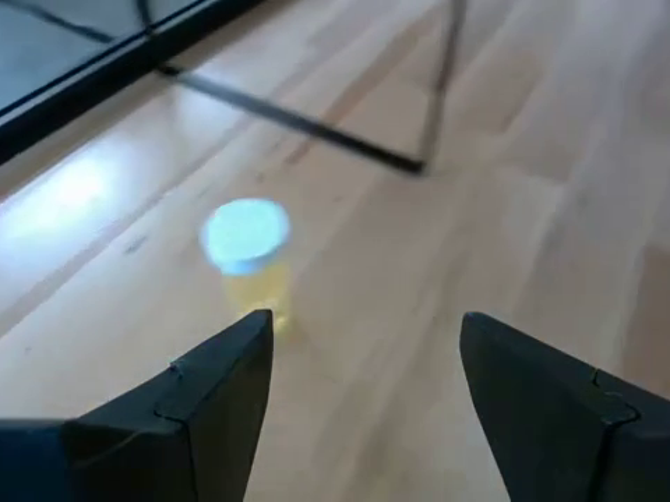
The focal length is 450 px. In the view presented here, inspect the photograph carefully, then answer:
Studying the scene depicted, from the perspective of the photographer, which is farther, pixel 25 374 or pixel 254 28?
pixel 254 28

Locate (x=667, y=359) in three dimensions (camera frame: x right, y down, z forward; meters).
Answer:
(0.136, 0.044, 0.182)

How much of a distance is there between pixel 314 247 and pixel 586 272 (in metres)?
0.127

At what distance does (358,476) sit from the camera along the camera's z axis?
0.507 feet

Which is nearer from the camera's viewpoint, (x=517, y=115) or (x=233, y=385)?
(x=233, y=385)

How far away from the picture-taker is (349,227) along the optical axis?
0.738ft

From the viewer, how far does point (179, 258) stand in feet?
0.697

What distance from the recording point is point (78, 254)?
214 mm

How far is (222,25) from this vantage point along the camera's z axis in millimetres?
352

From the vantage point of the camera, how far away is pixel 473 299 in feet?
0.654

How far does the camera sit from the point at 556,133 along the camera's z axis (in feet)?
0.893

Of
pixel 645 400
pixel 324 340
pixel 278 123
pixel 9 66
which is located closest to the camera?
pixel 645 400

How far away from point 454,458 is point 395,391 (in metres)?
0.031

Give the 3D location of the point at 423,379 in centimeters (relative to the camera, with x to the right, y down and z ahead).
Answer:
(3.5, 5.0, 17.6)

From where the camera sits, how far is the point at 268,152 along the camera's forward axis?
26.0cm

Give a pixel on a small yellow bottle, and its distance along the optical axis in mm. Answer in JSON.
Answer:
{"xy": [253, 262], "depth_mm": 148}

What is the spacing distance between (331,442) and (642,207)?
20.0 cm

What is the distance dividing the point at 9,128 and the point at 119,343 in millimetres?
154
